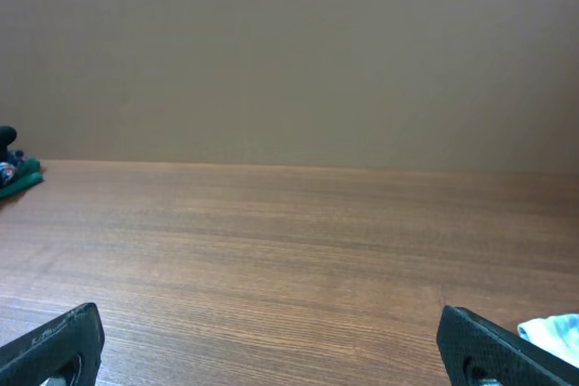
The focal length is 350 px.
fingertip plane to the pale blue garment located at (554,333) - 0.134 m.
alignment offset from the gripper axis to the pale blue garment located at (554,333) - 0.219 m to the right and 0.144 m down.
